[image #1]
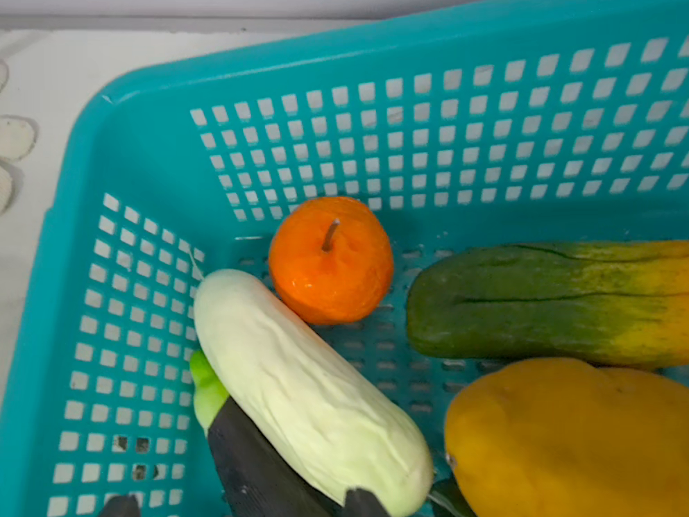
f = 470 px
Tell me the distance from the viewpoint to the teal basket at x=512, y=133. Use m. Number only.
0.22
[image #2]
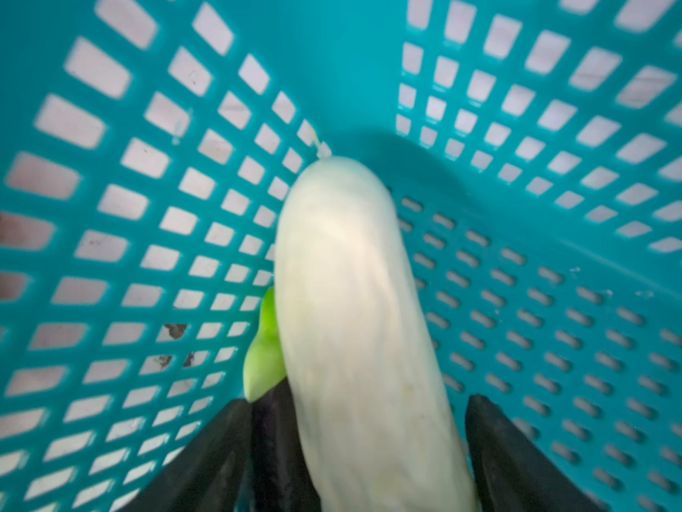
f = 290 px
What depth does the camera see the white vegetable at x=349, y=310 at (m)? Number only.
0.08
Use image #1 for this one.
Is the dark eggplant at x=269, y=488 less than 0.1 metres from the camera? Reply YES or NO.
NO
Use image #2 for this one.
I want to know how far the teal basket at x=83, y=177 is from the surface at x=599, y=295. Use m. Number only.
0.16
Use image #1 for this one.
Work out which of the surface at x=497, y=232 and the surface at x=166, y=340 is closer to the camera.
surface at x=166, y=340
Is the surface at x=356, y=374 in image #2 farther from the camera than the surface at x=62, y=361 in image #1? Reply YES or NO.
NO
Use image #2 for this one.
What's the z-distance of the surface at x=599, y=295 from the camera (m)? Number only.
0.11
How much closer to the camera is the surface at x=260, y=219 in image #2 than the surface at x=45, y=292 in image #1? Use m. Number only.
0.06
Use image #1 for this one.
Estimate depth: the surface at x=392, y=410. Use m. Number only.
0.20
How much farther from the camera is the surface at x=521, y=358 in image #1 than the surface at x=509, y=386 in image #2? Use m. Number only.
0.10
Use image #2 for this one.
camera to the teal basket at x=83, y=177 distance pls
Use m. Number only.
0.06
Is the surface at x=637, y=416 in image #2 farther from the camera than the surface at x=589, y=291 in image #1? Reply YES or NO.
NO
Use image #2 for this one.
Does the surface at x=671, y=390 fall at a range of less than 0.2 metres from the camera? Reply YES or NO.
YES
